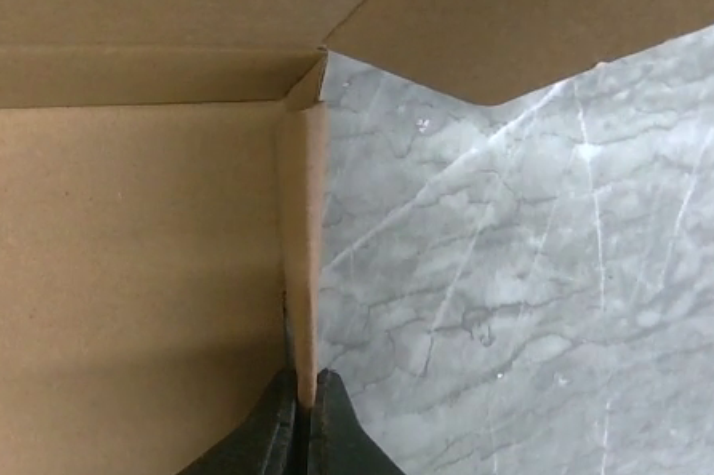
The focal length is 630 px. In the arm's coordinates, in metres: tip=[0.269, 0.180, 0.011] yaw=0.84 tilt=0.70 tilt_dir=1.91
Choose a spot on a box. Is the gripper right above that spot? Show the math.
Box: pixel (68, 122)
Spot straight below the gripper: (302, 382)
Error right in the image ~ -0.047 m
Error up in the image ~ 0.060 m
Image right, in the arm's axes = (cos(yaw), sin(yaw)) = (cos(0.84), sin(0.84)) = (0.667, 0.745)
Image up, in the arm's axes = (-sin(yaw), cos(yaw)) = (-0.745, 0.667)
Move = error right * image right + error up * image up = -0.047 * (0.667, 0.745) + 0.060 * (-0.745, 0.667) = (-0.076, 0.005) m
Goal = tip + move = (0.269, 0.180) + (-0.076, 0.005) = (0.193, 0.185) m
Distance to move = sqrt((-0.076)**2 + 0.005**2) = 0.076 m
Lined up (within 0.02 m)? 0.076 >= 0.02, so no
